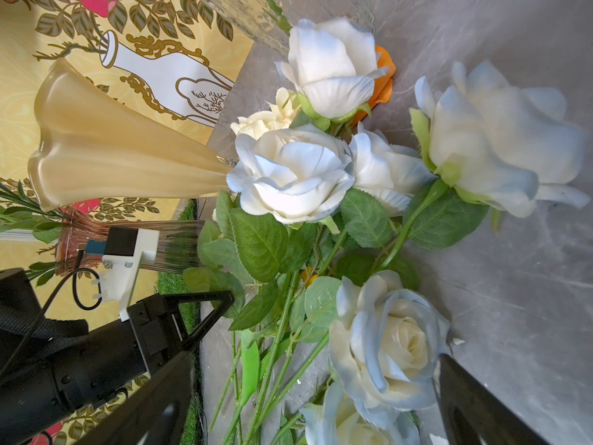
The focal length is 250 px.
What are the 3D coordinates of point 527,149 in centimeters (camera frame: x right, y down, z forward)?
(10.0, -2.9, 10.3)

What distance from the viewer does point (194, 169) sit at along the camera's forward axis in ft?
1.093

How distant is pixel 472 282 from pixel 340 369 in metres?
0.098

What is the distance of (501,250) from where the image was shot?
146 millimetres

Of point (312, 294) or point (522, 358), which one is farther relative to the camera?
point (312, 294)

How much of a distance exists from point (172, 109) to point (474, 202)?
612 mm

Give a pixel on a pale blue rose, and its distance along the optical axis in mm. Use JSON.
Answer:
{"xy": [388, 347], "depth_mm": 142}

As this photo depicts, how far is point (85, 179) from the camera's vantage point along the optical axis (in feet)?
0.874

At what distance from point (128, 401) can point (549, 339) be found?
0.619 feet

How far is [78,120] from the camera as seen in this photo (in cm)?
24.9

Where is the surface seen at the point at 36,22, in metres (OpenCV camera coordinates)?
(-0.405, -0.291, 0.414)

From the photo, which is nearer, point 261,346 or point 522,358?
point 522,358

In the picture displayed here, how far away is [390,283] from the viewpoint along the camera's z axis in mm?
166

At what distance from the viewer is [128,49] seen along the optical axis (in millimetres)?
465

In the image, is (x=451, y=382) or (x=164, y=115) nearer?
(x=451, y=382)

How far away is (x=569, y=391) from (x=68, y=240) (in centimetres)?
52.4

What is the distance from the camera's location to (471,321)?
0.501ft

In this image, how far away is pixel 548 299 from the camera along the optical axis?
0.127 m
